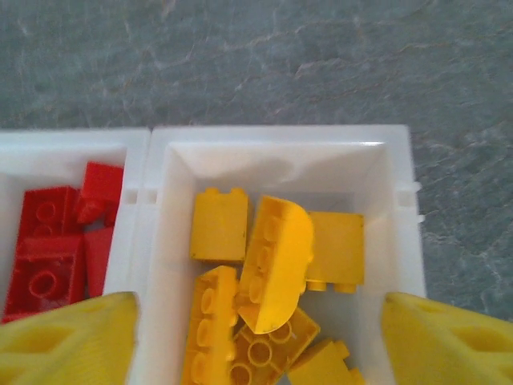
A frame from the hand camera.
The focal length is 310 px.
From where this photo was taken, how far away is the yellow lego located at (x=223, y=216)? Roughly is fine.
about 174 mm
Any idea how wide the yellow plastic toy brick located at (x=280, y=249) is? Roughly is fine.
about 31 mm
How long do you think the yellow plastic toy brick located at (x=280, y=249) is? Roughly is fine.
about 62 mm
